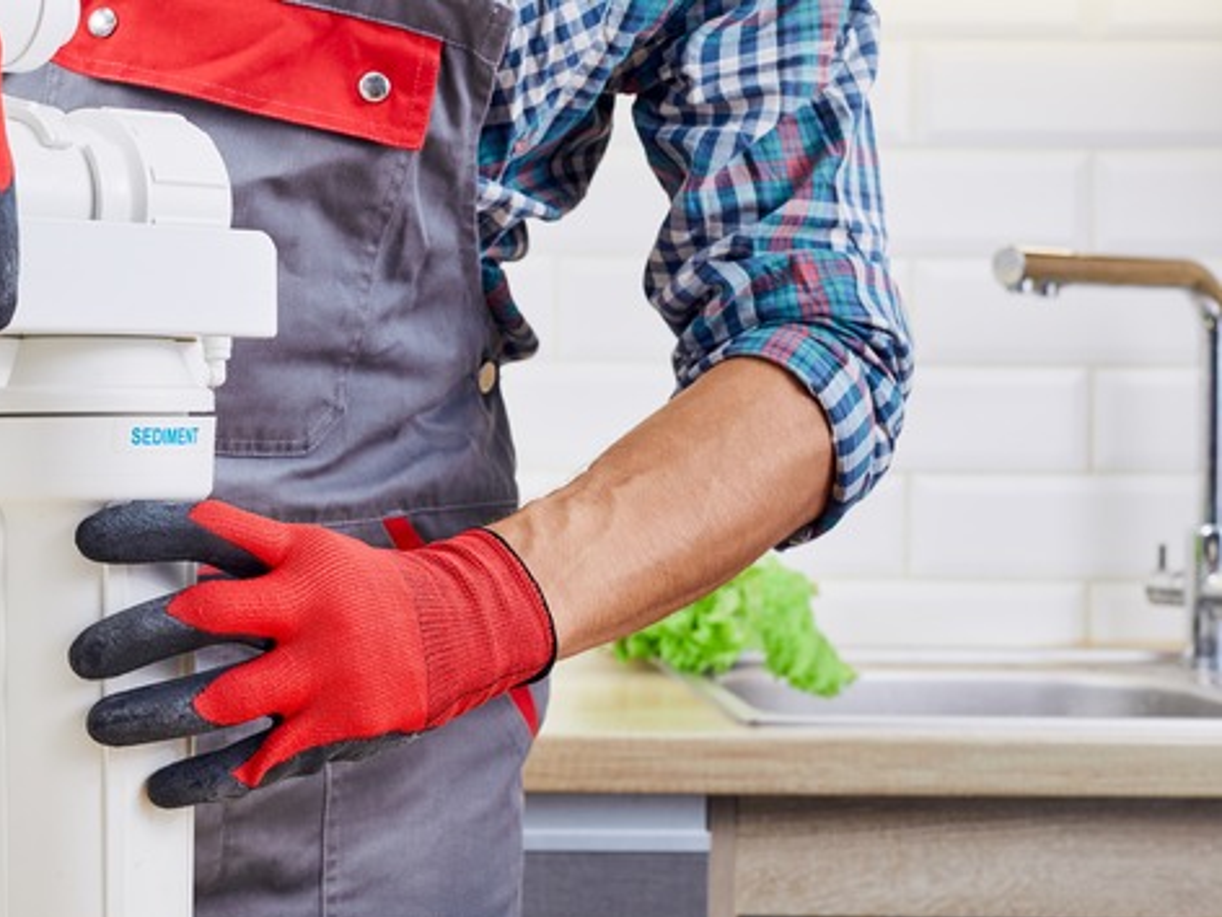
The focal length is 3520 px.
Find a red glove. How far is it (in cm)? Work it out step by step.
Location: (311, 641)
Endpoints: (73, 651), (550, 630)
Size in pixels = sqrt((550 - 73)**2 + (651 - 630)**2) = 477 px
Physical size ~ 19.5 cm
Depth = focal length * physical size / size in pixels = 3520 * 19.5 / 477 = 143.9 cm
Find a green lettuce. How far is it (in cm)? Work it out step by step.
Location: (746, 628)
Endpoints: (614, 643), (827, 638)
Size in pixels = sqrt((827 - 614)**2 + (643 - 638)**2) = 213 px
Physical size ~ 15.0 cm
Depth = focal length * physical size / size in pixels = 3520 * 15.0 / 213 = 247.9 cm
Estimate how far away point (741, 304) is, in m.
1.723
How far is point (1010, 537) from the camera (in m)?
2.694
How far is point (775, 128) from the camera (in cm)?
172.5
